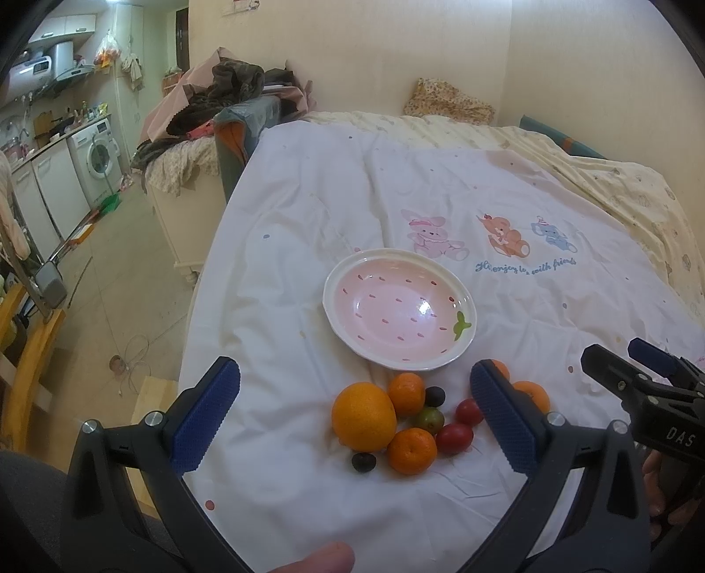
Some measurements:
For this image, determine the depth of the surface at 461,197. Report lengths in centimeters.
59.2 cm

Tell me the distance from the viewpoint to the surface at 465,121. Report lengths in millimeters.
1450 mm

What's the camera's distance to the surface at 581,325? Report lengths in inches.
13.2 in

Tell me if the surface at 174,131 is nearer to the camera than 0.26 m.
No

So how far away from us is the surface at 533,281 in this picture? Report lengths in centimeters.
40.5 cm

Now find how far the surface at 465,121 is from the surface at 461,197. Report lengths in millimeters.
1303 mm

